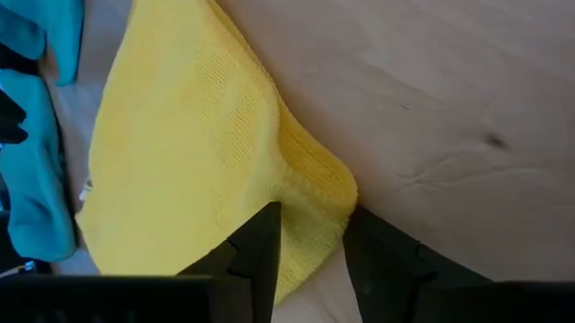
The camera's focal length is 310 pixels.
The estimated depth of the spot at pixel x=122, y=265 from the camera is 254 mm.
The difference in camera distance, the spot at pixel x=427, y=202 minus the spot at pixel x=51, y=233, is -305 mm.
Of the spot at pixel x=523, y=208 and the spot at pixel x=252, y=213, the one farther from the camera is the spot at pixel x=252, y=213.
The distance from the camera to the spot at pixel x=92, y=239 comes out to 296 mm.
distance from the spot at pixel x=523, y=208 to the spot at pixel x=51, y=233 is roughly 492 mm
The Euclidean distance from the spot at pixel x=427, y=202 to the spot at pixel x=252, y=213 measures 68 mm.
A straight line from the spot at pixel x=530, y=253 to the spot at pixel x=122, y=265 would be 274 mm long.
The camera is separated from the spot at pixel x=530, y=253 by 74 mm.
